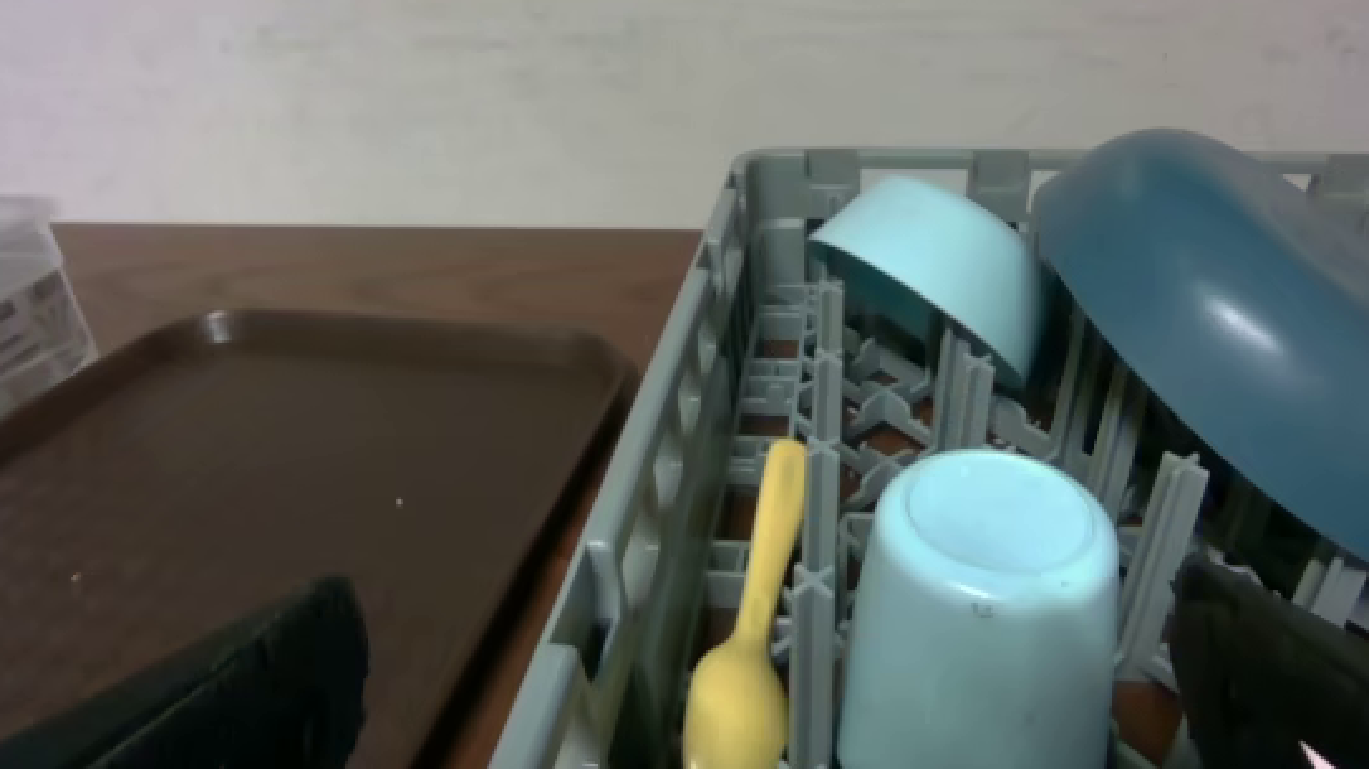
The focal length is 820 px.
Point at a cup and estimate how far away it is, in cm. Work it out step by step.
Location: (974, 719)
Opposite edges: (852, 617), (1116, 642)
Apparent span = √((1116 − 852)² + (642 − 617)²) = 265 px
Actual span ≈ 6.2 cm
Depth = focal length × actual span ÷ apparent span = 820 × 6.2 ÷ 265 = 19.2 cm
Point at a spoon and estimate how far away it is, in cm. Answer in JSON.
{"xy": [734, 734], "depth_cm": 23.6}
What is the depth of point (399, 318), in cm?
49.2
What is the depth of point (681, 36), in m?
0.56
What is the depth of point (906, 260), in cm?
33.0
